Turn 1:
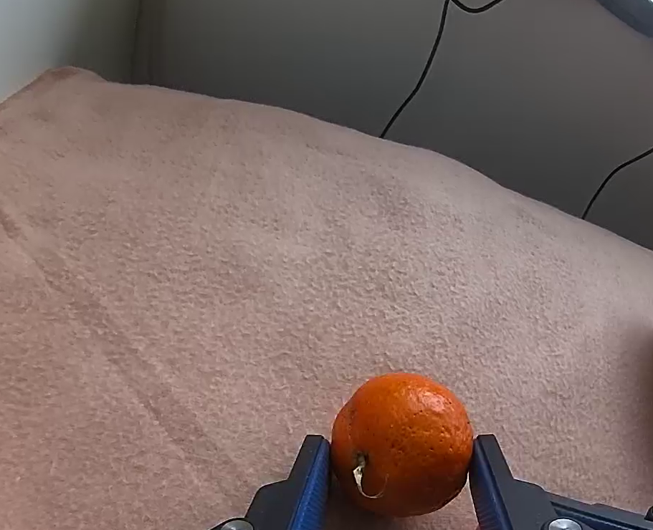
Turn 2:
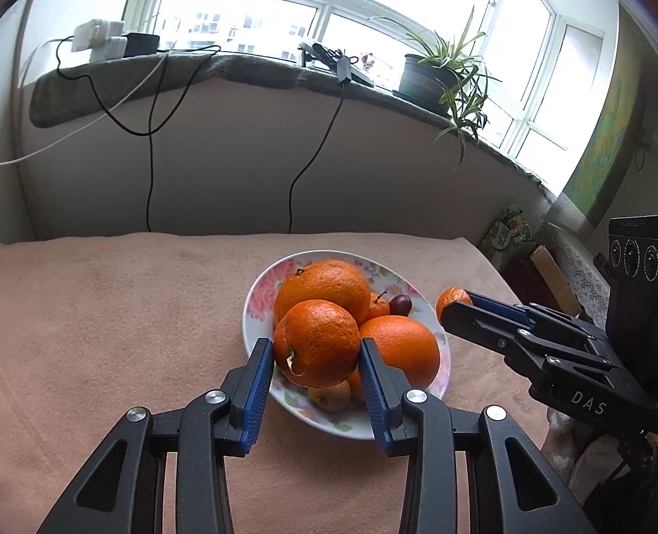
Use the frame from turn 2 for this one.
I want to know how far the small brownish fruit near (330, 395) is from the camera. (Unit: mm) 152 mm.
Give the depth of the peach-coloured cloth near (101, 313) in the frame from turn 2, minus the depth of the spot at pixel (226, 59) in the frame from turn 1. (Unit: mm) -209 mm.
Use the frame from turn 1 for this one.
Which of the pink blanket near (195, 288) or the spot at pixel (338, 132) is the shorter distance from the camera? The pink blanket near (195, 288).
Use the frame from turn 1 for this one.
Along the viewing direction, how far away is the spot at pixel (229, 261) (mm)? 167 mm.
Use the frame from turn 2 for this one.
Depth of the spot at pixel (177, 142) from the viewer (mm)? 305 mm.
